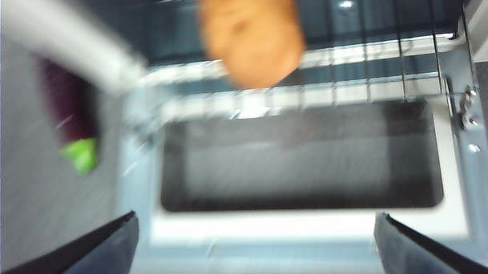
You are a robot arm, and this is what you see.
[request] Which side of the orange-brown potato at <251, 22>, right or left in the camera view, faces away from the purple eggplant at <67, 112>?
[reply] Right.
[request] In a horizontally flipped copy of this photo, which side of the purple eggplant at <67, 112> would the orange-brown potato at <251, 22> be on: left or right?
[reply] Left.
